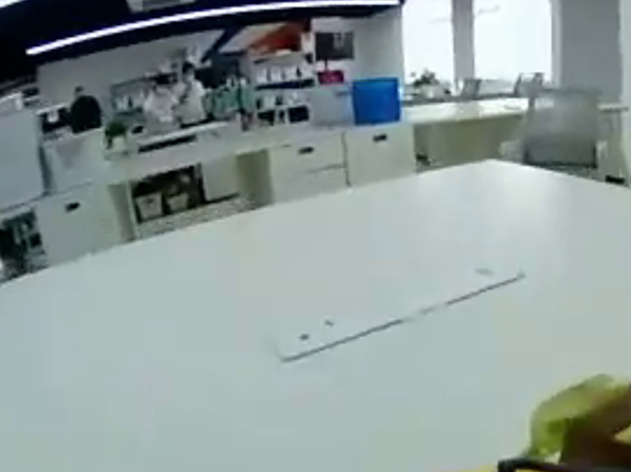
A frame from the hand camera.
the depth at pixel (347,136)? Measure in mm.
That's 2523 millimetres.
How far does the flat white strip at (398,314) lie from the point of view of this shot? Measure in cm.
It's roughly 50.9 centimetres from the lens.
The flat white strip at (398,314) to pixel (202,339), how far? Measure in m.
About 0.221 metres apart.
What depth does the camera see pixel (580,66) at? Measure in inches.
Roughly 159.6 inches from the viewpoint.
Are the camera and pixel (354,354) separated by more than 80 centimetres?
No
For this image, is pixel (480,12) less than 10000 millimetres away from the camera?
Yes
